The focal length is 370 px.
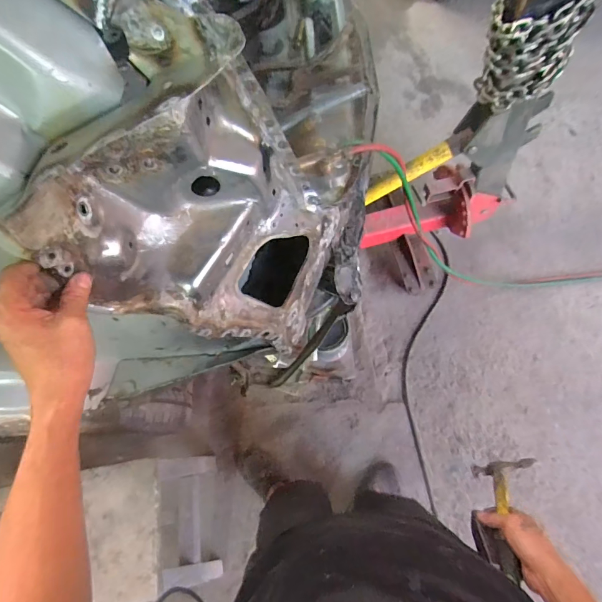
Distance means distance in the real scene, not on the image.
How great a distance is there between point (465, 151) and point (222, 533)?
1.426 m

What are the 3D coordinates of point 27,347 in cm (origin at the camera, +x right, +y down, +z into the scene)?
(-23.3, 4.0, 30.4)

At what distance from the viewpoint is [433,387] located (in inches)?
52.98

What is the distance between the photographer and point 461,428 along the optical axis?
129.0cm

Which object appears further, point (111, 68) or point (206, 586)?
point (206, 586)

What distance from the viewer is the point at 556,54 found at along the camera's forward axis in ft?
2.844

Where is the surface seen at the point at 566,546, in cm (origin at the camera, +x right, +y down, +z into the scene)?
(82.3, 76.4, 118.8)

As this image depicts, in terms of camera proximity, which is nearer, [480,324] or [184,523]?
[184,523]

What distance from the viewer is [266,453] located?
134.1 centimetres

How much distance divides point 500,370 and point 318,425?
667 millimetres

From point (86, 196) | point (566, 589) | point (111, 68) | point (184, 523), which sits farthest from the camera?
point (184, 523)

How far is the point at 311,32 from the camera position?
90.9cm

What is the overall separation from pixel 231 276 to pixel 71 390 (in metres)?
0.249

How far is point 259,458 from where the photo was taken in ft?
4.383

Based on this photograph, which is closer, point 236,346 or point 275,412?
point 236,346

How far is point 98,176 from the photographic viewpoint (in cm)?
36.6

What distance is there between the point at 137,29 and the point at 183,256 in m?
0.229

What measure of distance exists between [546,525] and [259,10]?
70.56 inches

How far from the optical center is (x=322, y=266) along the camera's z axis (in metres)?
0.726

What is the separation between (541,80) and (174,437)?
159.6cm

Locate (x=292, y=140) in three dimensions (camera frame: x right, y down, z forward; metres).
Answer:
(-0.019, -0.337, 0.773)

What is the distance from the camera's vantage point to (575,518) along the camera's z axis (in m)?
1.186

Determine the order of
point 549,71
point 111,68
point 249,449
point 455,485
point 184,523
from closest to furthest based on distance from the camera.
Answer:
point 111,68 → point 549,71 → point 184,523 → point 455,485 → point 249,449
